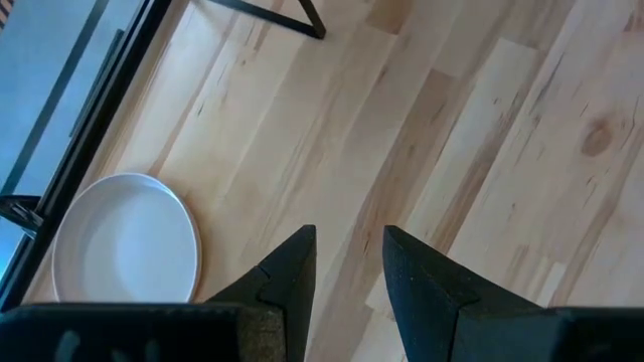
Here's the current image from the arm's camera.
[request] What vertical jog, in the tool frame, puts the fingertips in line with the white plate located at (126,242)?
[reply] It's 13.4 cm down in the gripper's frame.
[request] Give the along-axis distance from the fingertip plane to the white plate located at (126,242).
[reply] About 22.6 cm along the axis.
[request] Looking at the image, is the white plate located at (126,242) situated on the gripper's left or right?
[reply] Left, that's it.
